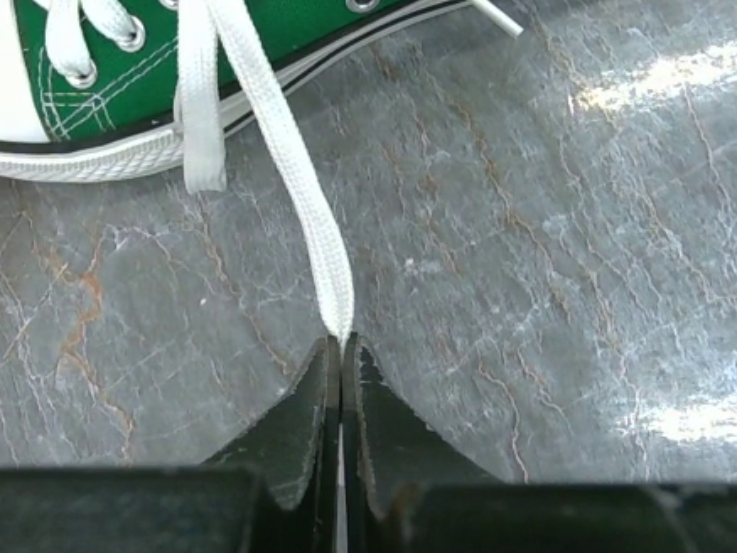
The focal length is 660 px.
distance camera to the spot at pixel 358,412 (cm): 9.9
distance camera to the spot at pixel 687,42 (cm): 17.4
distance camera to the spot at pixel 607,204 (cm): 17.9
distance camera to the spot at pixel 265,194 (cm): 20.9
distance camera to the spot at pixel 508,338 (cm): 18.7
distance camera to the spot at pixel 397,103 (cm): 19.7
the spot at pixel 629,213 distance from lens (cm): 17.8
